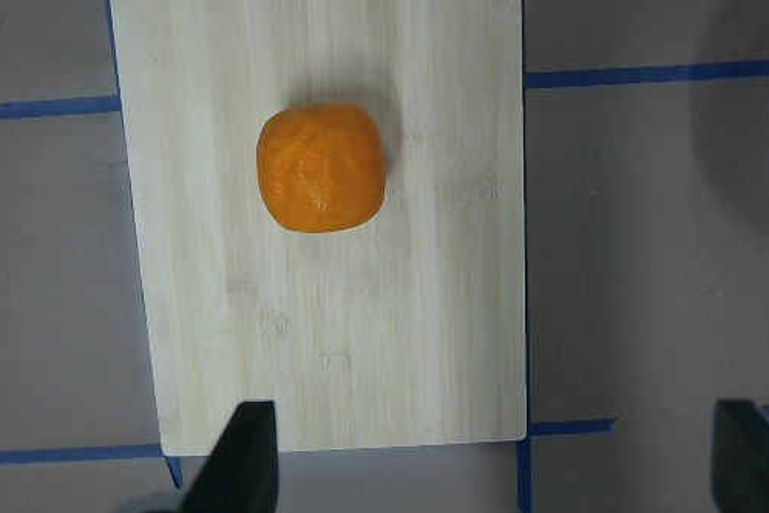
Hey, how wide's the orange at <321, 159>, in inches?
The orange at <321, 159> is approximately 2.6 inches in width.
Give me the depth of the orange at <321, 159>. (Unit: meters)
The orange at <321, 159> lies at roughly 0.369 meters from the camera.
